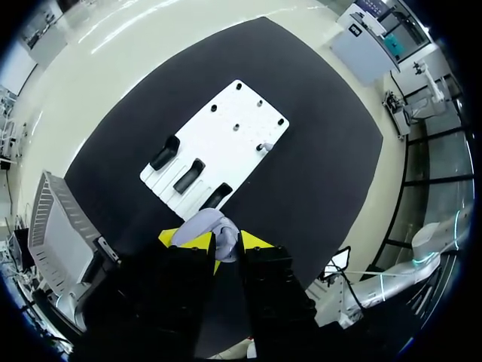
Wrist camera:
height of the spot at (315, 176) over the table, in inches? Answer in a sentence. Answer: The spot at (315, 176) is 0.0 in above the table.
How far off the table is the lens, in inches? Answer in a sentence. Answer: The camera is 11.7 in above the table.
